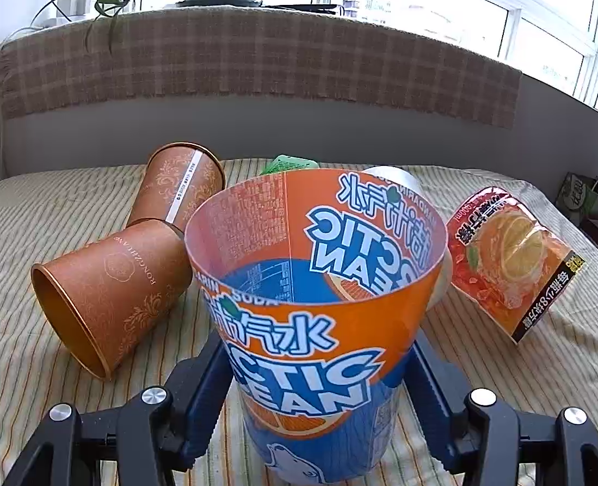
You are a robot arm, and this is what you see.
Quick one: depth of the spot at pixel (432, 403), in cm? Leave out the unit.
7.7

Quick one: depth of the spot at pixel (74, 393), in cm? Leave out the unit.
14.8

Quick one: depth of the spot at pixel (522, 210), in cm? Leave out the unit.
20.5

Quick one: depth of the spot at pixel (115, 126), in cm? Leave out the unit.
43.6

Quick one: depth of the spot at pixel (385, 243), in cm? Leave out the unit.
11.4

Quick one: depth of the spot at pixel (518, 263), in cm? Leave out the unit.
18.7

